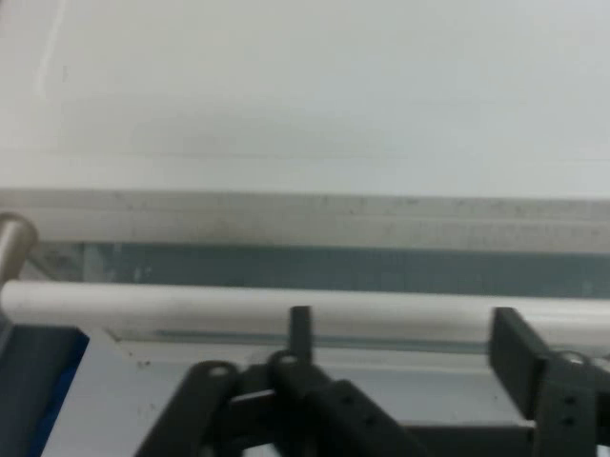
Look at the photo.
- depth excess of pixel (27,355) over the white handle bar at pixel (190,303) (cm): 31.7
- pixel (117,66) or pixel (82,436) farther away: pixel (82,436)
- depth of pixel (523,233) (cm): 28.2
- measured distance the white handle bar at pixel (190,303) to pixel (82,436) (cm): 33.4
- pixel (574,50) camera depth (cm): 30.0
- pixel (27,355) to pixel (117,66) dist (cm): 38.3
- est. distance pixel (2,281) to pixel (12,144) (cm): 6.9
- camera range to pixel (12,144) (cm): 28.8
